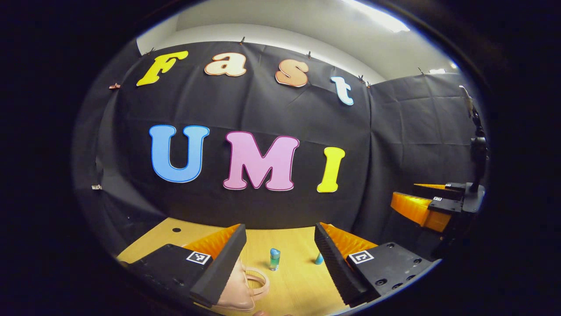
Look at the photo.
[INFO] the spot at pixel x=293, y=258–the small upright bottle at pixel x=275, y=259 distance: 6.8 inches
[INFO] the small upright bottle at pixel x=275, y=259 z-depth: 14.4 inches
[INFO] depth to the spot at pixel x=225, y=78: 24.1 inches
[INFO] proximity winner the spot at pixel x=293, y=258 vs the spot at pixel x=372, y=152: The spot at pixel x=293, y=258
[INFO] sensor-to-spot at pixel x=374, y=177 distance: 32.8 inches
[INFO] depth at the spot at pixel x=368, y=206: 32.1 inches
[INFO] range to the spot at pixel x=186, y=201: 24.5 inches
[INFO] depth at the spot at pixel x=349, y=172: 32.9 inches
